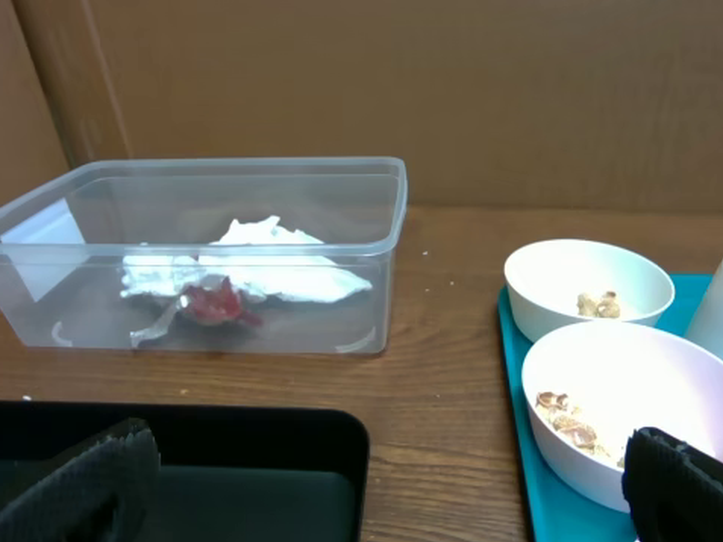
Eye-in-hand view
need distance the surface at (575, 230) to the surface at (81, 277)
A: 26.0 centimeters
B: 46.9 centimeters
B
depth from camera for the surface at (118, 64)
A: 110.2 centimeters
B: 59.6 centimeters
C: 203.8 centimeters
B
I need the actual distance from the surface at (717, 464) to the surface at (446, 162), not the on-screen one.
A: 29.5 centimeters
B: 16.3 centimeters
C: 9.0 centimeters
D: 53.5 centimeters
D
